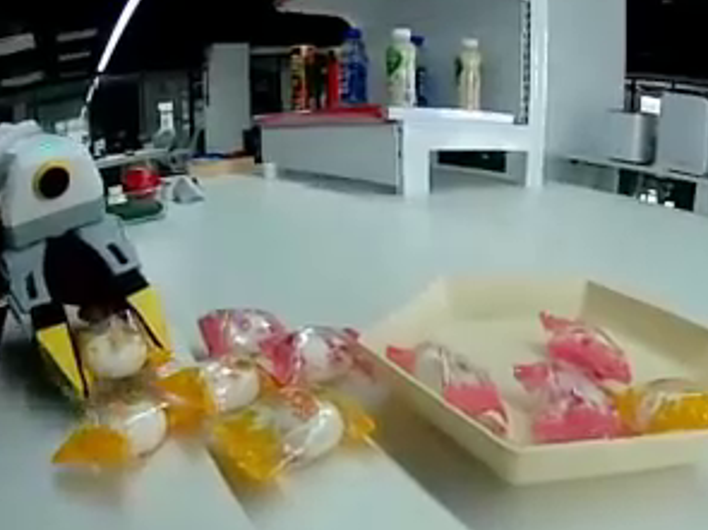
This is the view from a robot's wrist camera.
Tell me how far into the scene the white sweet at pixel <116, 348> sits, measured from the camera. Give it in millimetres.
~254 millimetres.
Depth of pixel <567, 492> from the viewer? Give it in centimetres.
~18.1 centimetres.
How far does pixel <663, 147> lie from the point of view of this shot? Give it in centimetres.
~213.7 centimetres.
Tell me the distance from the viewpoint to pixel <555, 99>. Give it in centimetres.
~261.1 centimetres.
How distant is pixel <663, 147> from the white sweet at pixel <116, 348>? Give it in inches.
~101.9 inches.
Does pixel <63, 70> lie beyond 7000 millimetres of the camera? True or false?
False.
